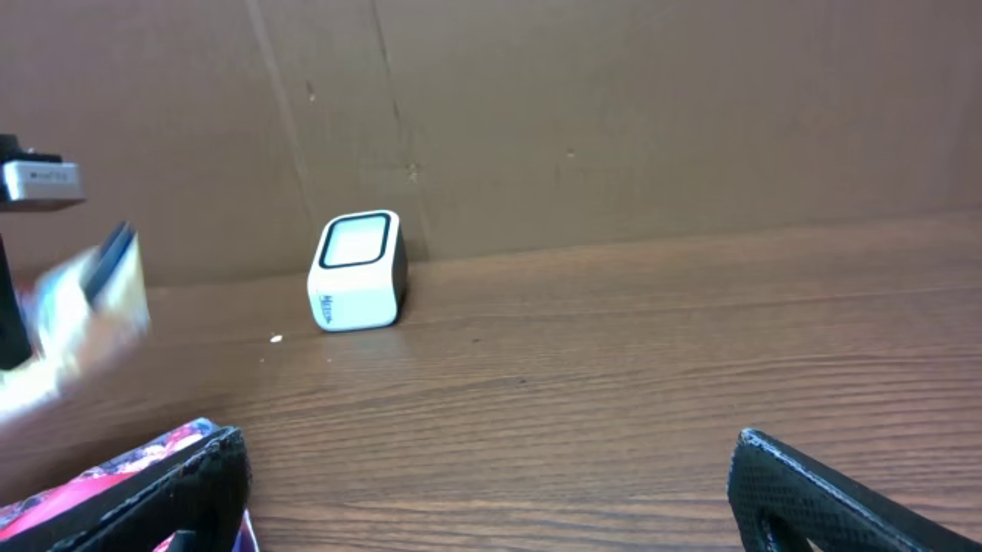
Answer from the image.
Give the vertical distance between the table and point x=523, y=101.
Measured up from the table, point x=523, y=101 is at 182 millimeters.
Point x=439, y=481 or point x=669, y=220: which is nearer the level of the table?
The one that's lower is point x=439, y=481.
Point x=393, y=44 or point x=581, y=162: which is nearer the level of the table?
Of point x=393, y=44 and point x=581, y=162, point x=581, y=162 is lower.
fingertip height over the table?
The fingertips are 185 millimeters off the table.
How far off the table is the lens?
The lens's height over the table is 257 millimeters.
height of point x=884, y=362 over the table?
Measured up from the table, point x=884, y=362 is at 0 millimeters.
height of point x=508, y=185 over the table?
Point x=508, y=185 is 86 millimeters above the table.
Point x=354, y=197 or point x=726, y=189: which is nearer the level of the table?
Of point x=354, y=197 and point x=726, y=189, point x=726, y=189 is lower.
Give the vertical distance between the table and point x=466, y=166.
Point x=466, y=166 is 116 millimeters above the table.
